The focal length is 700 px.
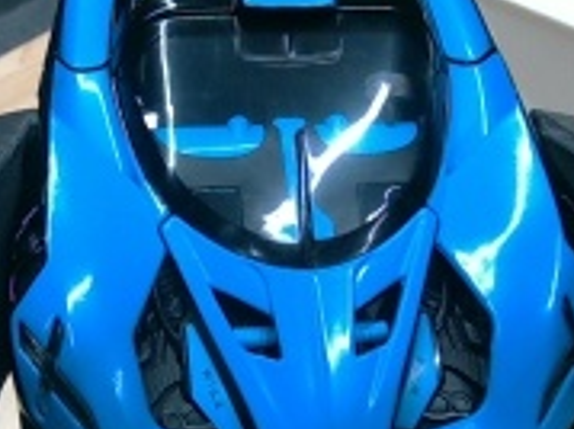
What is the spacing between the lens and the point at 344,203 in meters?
0.080

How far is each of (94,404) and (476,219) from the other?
0.156 ft

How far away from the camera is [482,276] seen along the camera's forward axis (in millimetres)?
80

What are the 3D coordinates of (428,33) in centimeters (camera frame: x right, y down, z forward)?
(1.8, -2.3, 8.9)

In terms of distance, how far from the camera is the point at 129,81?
85mm

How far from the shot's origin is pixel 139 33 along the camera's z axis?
0.284 ft

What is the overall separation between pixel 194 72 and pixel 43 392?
0.134 ft

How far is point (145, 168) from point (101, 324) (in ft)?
0.061

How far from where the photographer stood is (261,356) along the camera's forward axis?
0.073m

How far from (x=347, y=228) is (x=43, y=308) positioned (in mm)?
35

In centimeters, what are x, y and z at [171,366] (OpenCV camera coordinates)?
(-1.2, 1.6, 7.4)

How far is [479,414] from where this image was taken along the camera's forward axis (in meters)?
0.076

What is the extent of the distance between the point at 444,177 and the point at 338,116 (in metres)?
0.014

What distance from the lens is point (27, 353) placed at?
7.5cm

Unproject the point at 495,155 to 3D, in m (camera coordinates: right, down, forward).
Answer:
(0.025, -0.007, 0.087)

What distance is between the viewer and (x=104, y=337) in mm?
74

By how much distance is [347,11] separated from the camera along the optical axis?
0.289 feet
